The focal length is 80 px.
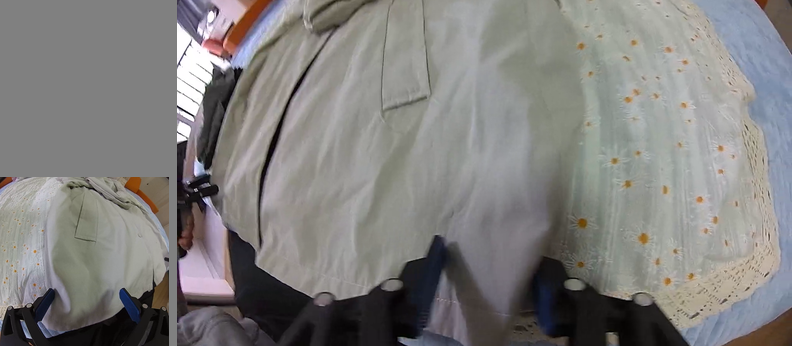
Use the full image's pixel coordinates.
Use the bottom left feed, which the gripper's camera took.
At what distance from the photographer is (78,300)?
0.356ft

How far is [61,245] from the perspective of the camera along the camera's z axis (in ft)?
0.387

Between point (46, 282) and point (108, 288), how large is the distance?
0.106 m

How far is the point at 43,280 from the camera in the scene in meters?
0.116

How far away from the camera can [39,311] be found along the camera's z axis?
6.4 cm

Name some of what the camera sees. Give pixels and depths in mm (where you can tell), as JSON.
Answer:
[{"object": "daisy-print lace-edged cover", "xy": [14, 244]}, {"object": "large pale green coat", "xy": [98, 249], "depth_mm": 153}]

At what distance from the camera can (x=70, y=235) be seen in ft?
0.439

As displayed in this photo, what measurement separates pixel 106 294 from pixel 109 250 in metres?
0.089

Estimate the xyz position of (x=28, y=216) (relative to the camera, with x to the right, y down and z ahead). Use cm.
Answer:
(-14.8, -12.1, 14.8)

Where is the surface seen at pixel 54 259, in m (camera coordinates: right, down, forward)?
(-0.043, -0.003, 0.109)

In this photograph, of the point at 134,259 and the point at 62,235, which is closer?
the point at 62,235

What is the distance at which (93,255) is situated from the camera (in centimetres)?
14.7

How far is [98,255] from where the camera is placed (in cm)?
15.0

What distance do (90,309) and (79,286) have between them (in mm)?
43

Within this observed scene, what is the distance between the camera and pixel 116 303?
0.422ft

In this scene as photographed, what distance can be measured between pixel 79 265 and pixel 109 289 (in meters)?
0.070

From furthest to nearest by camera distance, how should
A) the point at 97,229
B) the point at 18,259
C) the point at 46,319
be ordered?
the point at 97,229 > the point at 18,259 > the point at 46,319

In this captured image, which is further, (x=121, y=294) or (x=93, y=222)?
(x=93, y=222)
